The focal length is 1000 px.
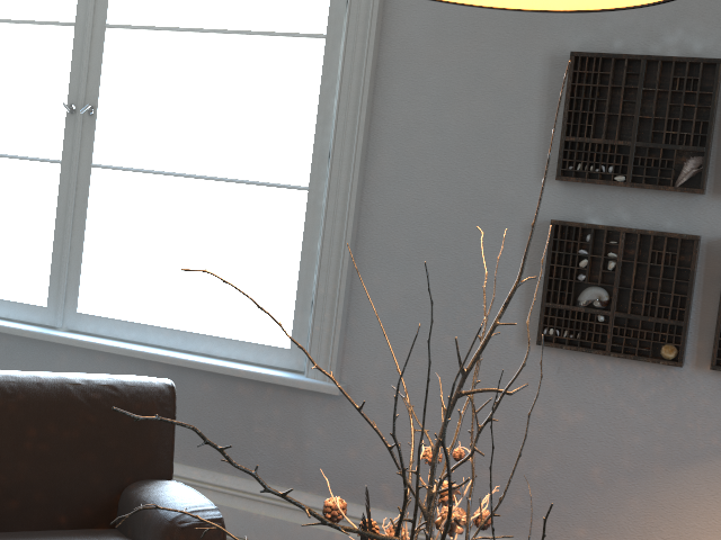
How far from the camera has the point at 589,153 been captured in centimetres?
319

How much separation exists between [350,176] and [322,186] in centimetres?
16

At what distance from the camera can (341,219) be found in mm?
3571

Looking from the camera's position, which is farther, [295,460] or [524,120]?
[295,460]

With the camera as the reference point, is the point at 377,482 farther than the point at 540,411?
Yes

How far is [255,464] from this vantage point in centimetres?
372

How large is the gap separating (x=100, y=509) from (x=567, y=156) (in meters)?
1.83

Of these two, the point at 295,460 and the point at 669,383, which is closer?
the point at 669,383

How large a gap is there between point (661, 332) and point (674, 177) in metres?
0.49

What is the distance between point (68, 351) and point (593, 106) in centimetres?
227

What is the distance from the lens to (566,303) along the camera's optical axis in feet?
10.5

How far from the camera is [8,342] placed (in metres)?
4.18

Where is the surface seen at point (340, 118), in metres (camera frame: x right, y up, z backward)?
(-0.07, 0.54, -3.58)

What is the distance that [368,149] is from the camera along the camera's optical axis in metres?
3.55

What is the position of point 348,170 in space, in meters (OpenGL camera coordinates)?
(-0.04, 0.35, -3.56)

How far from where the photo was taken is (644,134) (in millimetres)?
3166

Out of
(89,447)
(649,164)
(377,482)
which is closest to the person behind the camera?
(89,447)

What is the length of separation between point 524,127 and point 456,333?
0.73 metres

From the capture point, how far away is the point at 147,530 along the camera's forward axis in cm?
269

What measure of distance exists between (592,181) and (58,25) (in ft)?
7.56

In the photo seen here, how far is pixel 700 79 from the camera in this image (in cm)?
304

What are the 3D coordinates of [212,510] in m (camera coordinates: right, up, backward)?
(-0.39, -0.64, -2.67)

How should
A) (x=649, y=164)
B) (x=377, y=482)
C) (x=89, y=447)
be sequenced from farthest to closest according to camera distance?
(x=377, y=482), (x=649, y=164), (x=89, y=447)
